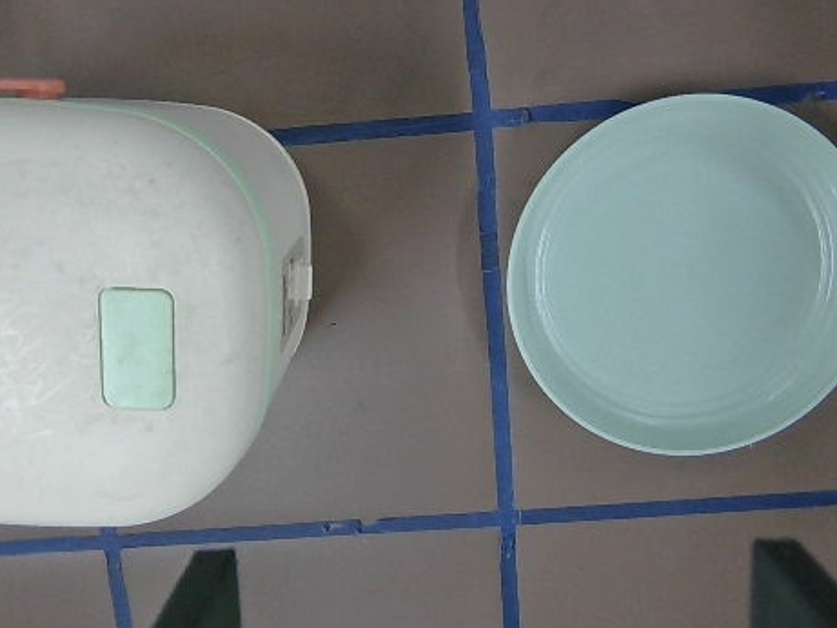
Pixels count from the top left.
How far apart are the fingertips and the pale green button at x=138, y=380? 18.3 centimeters
